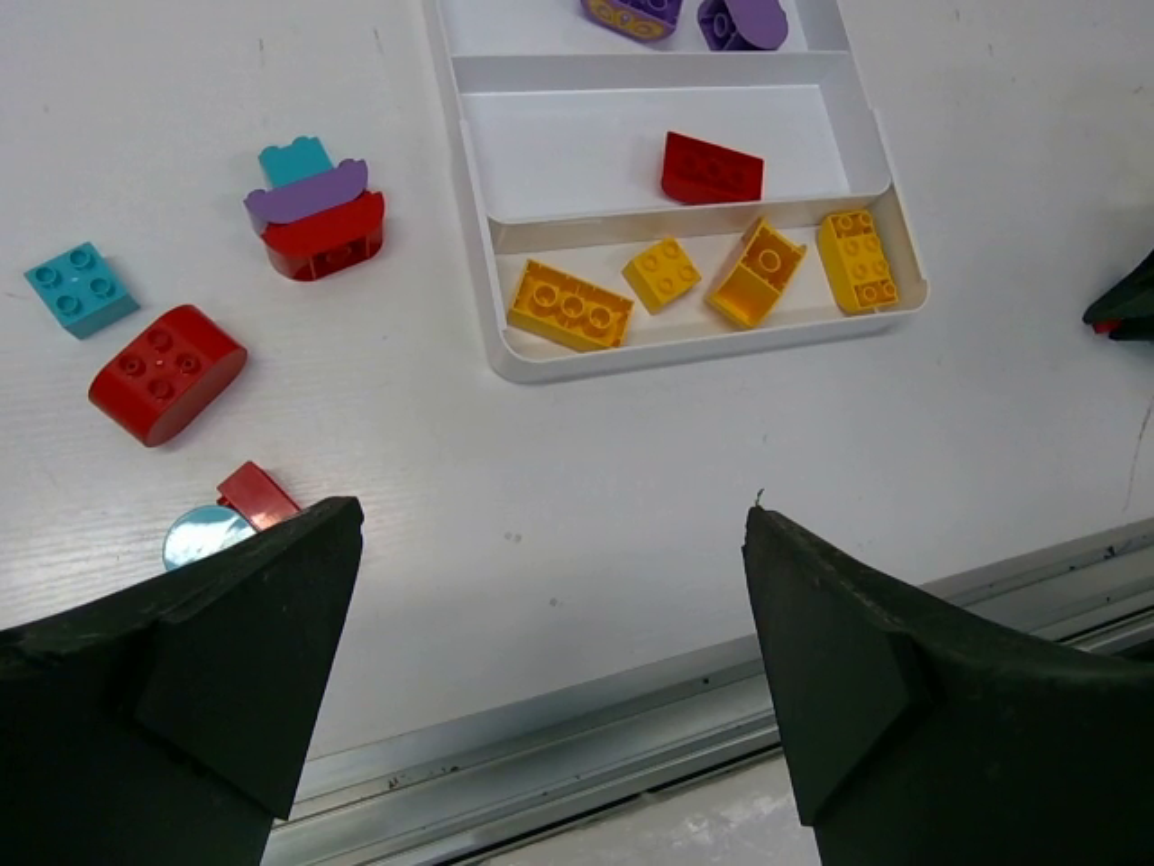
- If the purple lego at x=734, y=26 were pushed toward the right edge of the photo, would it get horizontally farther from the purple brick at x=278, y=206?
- yes
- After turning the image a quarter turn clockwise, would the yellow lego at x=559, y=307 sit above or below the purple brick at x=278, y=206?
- below
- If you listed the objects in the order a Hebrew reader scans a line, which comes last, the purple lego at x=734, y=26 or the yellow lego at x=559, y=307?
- the yellow lego
